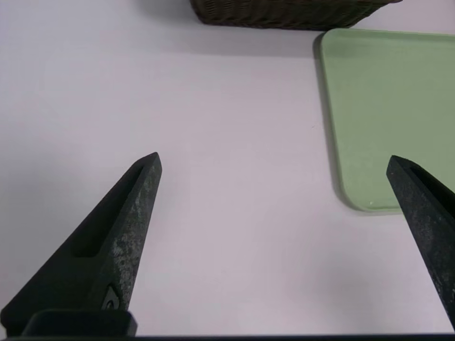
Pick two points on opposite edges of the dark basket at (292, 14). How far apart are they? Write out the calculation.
Actual size: about 22.8 cm
Edges: (197, 15), (368, 15)
Size in the image = 368 - 197 = 171 px
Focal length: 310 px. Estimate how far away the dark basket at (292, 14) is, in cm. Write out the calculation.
Depth = focal length * actual size / size in the image = 310 * 22.8 / 171 = 41.3 cm
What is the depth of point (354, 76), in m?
0.427
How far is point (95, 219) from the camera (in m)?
0.085
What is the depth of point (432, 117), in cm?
42.2
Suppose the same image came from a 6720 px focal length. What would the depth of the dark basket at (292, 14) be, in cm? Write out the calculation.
Depth = focal length * actual size / size in the image = 6720 * 22.8 / 171 = 896.0 cm
